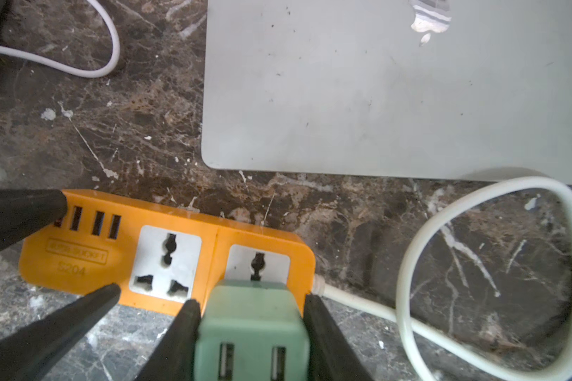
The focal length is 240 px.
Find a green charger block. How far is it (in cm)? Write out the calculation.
Location: (252, 347)
Opposite edges: (198, 334), (307, 334)
Span in pixels = 307 − 198 = 109 px
Physical span ≈ 3.7 cm
Distance = focal length × physical span / span in pixels = 240 × 3.7 / 109 = 8.1 cm
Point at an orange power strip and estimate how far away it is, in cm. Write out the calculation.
Location: (165, 252)
Opposite edges: (37, 232), (309, 290)
Span in pixels = √((309 − 37)² + (290 − 232)²) = 278 px
Physical span ≈ 14.5 cm
Distance = focal length × physical span / span in pixels = 240 × 14.5 / 278 = 12.5 cm
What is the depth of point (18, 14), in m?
0.162
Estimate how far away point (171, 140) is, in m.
0.164
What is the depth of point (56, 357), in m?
0.091
